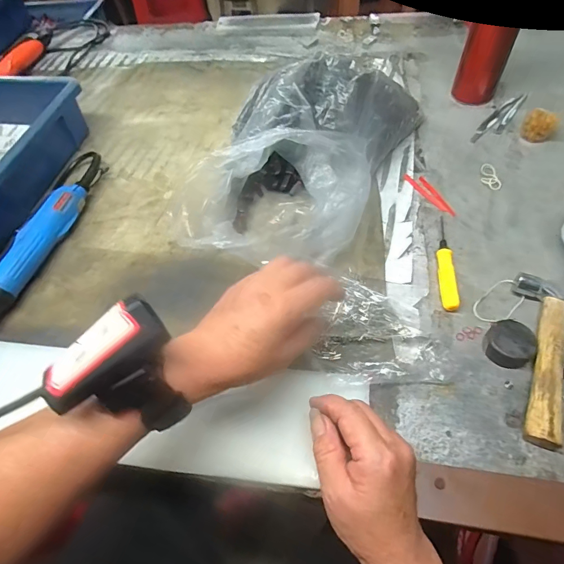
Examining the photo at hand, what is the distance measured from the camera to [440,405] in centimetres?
32.8

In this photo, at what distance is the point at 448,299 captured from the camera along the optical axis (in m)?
0.382

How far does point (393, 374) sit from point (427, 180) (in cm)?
26.5

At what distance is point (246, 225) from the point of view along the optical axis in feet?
1.517

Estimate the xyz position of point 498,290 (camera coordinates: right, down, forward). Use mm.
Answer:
(217, 8, 387)

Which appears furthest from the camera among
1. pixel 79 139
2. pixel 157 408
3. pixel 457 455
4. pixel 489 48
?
pixel 79 139

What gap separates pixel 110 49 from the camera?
0.742 meters

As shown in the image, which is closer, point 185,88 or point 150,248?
point 150,248

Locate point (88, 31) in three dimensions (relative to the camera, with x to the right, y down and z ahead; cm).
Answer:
(-40.1, -51.9, 79.9)

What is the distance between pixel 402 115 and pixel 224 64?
0.363 meters

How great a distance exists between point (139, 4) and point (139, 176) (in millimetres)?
1773

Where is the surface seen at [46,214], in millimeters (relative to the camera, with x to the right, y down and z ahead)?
(-279, -80, 457)

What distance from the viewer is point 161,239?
467 millimetres

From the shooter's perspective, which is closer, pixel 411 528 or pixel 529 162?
pixel 411 528

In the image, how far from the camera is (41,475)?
210mm

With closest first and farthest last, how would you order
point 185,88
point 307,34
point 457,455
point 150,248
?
1. point 457,455
2. point 150,248
3. point 185,88
4. point 307,34

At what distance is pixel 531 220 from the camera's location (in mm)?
434

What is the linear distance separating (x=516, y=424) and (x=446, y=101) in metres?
0.472

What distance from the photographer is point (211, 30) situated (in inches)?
29.46

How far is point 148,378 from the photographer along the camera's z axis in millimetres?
219

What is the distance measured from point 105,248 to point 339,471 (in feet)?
1.205

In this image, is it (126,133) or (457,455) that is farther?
(126,133)

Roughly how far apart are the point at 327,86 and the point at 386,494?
1.466ft
